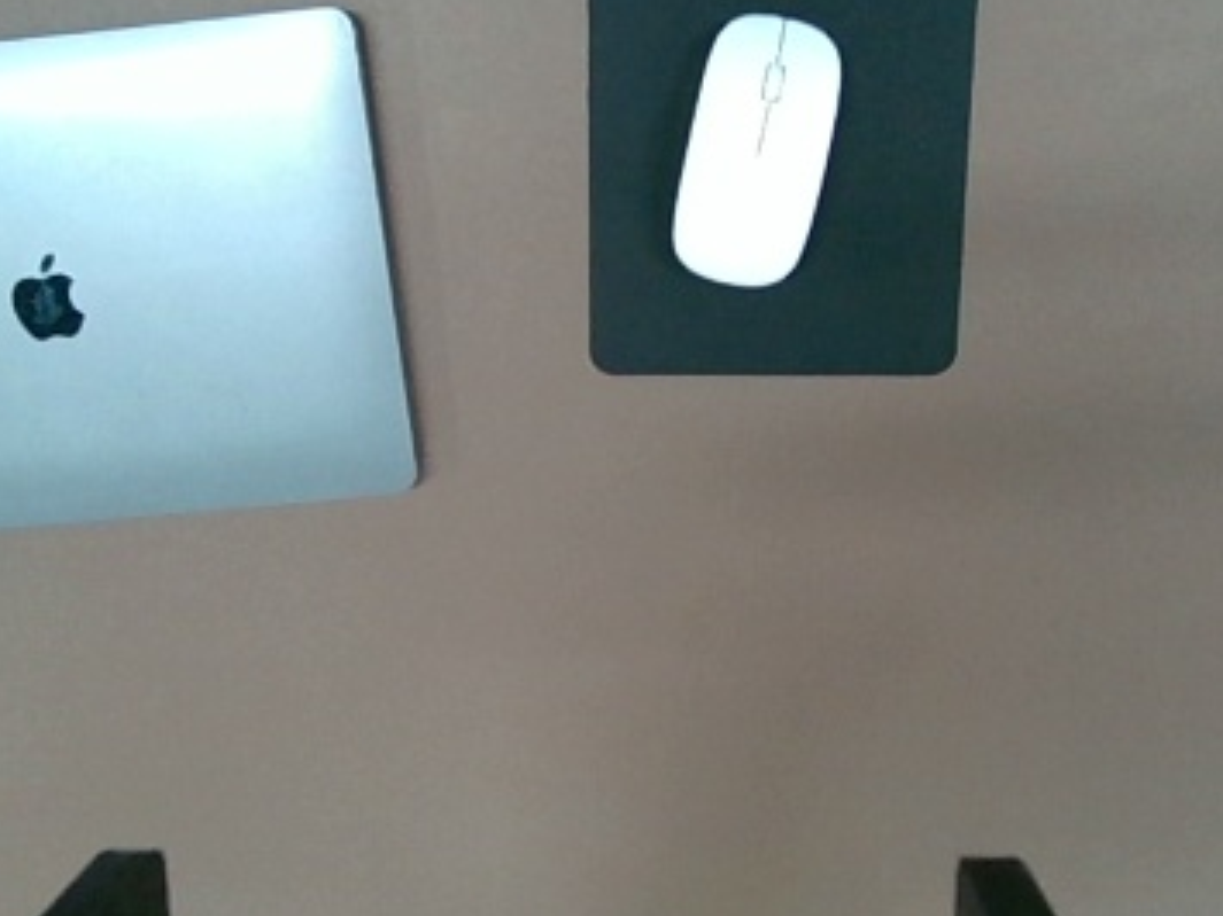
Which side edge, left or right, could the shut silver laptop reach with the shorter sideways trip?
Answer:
Left
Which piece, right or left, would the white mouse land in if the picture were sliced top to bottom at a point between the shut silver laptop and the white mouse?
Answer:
Right
